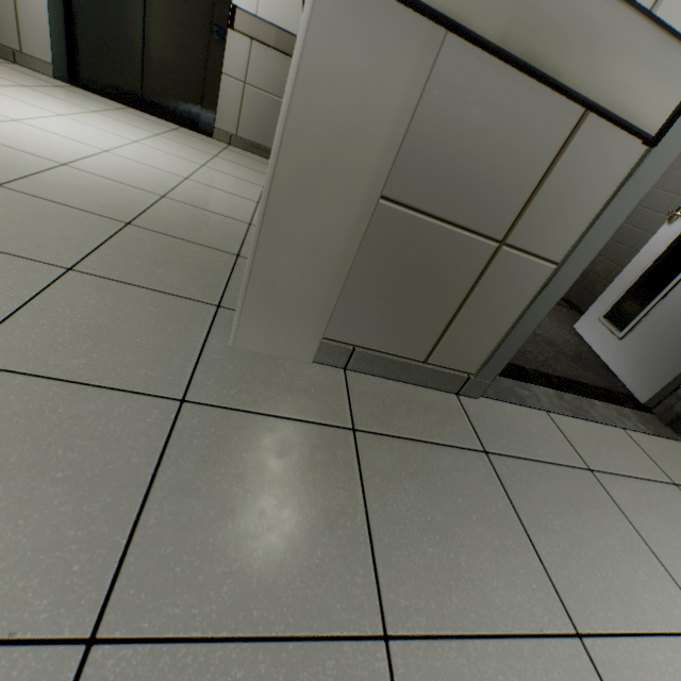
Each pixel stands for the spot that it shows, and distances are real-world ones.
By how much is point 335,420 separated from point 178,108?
4185mm

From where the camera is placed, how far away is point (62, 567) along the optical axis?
573 millimetres

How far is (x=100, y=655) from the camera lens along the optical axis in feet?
1.68

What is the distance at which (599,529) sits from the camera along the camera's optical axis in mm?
1093

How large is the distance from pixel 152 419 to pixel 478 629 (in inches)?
34.5

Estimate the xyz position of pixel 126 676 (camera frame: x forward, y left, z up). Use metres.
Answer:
(0.50, 0.32, -0.50)

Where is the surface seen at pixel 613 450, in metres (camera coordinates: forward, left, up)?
(1.51, -1.21, -0.49)

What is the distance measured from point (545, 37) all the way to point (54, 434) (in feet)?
4.46

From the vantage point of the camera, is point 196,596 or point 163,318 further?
point 163,318

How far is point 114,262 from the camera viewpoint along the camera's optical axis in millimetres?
1307

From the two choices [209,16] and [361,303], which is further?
[209,16]

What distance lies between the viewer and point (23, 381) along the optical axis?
31.7 inches

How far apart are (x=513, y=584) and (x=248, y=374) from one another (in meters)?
0.91

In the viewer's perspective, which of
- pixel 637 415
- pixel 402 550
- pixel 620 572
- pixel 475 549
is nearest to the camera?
pixel 402 550

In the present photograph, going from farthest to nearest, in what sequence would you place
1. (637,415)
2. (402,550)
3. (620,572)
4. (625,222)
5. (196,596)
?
(625,222) > (637,415) > (620,572) > (402,550) > (196,596)

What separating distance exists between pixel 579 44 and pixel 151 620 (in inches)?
55.0

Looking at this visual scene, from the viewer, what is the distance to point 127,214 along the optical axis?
1652 mm

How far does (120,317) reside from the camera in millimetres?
1085

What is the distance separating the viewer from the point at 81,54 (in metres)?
3.36

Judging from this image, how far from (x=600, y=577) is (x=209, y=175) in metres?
3.11

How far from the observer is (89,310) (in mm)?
1063

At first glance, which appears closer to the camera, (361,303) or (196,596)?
(196,596)

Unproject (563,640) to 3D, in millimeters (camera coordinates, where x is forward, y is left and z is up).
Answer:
(773, -506, -680)
